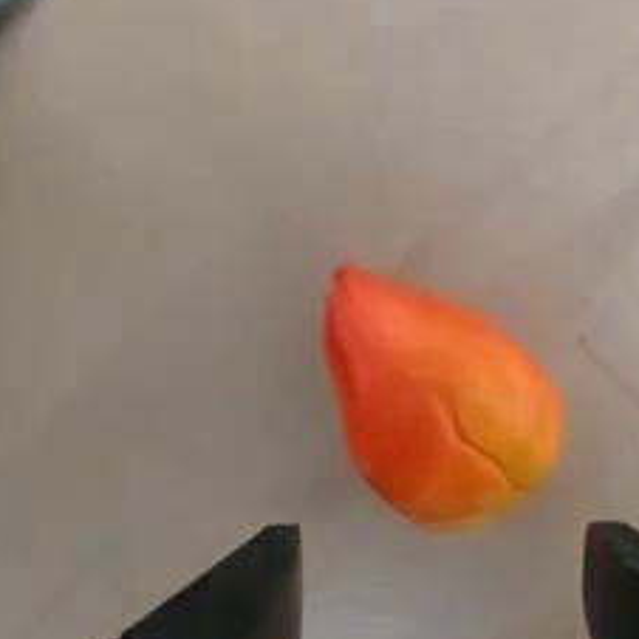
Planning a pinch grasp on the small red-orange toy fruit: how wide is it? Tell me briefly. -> I'd put it at 0.023 metres.
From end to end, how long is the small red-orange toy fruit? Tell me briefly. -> I make the small red-orange toy fruit about 0.033 metres.
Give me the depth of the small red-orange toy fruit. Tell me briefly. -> I'd estimate 0.106 metres.
